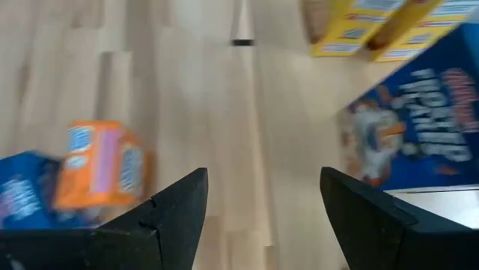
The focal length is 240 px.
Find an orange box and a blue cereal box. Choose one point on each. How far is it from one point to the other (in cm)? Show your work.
Orange box: at (103, 169), depth ≈ 20.3 cm
Blue cereal box: at (409, 124), depth ≈ 14.1 cm
Offset across the image ≈ 21.9 cm
Depth offset = 20.3 − 14.1 = 6.2 cm
Straight-line distance = √(offset across the image² + depth offset²) = √(21.9² + 6.2²) = 22.8 cm
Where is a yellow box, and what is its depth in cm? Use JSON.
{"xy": [424, 19], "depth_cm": 18.8}
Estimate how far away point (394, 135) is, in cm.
15.3
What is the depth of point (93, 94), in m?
0.344
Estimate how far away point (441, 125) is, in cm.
12.2
